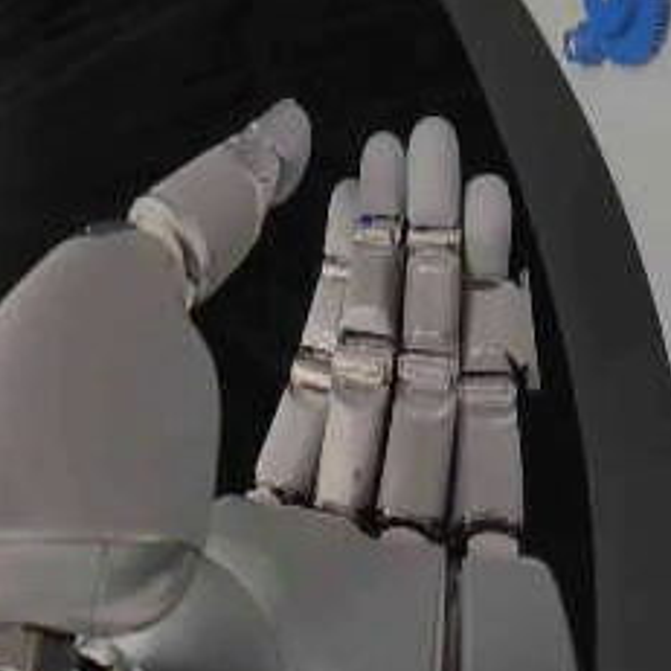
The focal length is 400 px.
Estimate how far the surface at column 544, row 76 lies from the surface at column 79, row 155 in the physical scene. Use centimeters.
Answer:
Around 90.6 cm, point to point.
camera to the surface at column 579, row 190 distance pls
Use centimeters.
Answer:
Depth: 25.0 cm.
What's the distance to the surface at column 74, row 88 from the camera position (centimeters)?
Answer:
Somewhere near 79.8 cm.
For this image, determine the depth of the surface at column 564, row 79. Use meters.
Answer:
The depth is 0.231 m.
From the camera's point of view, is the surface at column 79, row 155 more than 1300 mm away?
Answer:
No
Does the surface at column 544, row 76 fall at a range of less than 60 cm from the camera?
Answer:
Yes
